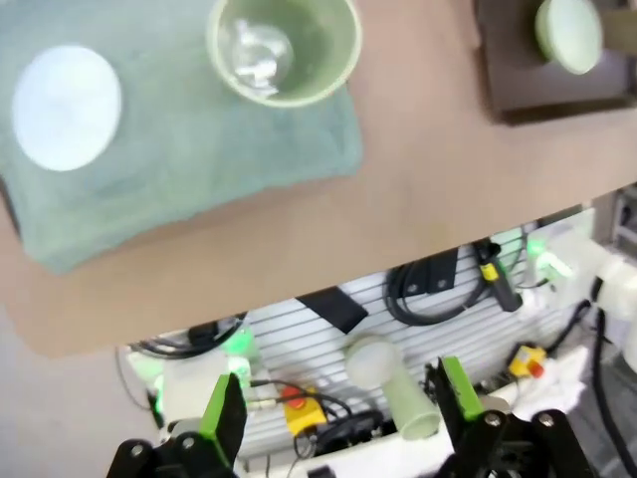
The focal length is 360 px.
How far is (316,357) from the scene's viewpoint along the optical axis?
25.93 inches

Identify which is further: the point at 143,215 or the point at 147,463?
the point at 143,215

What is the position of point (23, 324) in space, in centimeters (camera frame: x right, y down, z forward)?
(-37.7, 10.0, 35.4)

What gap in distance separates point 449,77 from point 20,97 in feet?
1.599

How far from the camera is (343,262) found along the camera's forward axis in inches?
18.31

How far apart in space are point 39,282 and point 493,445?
460mm

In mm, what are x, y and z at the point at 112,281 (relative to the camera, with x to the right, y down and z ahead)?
(-234, 40, 377)

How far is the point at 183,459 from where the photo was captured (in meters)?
0.086

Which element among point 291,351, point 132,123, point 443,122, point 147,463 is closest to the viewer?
point 147,463

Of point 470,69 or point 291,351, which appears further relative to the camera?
point 291,351

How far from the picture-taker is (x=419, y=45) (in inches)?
14.52

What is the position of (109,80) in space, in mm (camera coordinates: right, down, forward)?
(-185, -151, 267)

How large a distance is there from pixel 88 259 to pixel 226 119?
22.2 cm

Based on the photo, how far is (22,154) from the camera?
27.4 centimetres

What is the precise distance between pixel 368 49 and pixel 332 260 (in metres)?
0.259

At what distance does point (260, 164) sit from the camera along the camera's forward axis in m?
0.361

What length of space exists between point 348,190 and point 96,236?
0.965 ft

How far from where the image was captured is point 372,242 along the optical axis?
466 mm

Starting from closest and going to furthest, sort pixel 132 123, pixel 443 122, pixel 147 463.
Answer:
pixel 147 463 → pixel 132 123 → pixel 443 122

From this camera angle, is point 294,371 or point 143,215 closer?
point 143,215

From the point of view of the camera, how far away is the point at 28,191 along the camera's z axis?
0.286 metres

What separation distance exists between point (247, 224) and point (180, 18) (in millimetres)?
233

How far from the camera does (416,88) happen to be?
392mm
